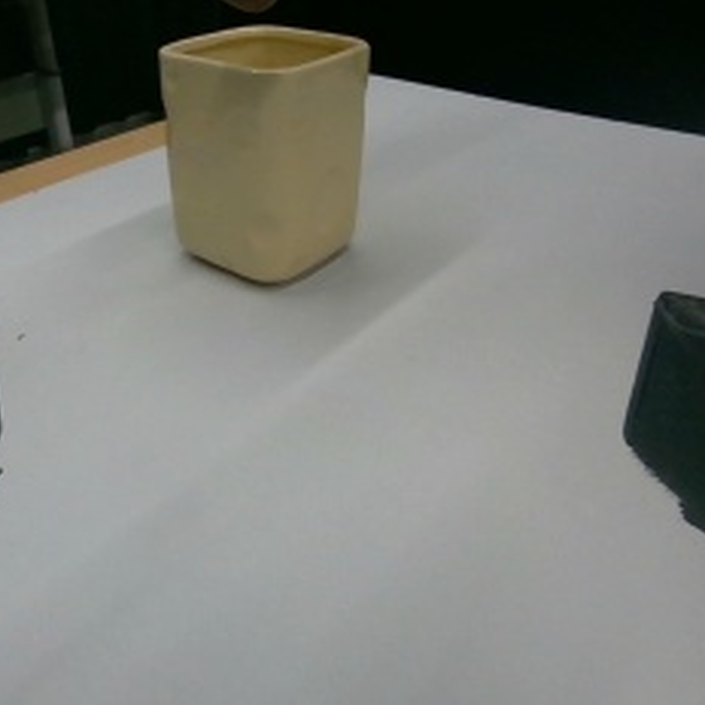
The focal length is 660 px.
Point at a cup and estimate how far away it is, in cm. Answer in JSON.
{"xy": [265, 150], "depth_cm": 29.9}
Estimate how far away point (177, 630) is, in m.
0.193
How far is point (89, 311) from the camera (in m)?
0.332
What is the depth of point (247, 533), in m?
0.221
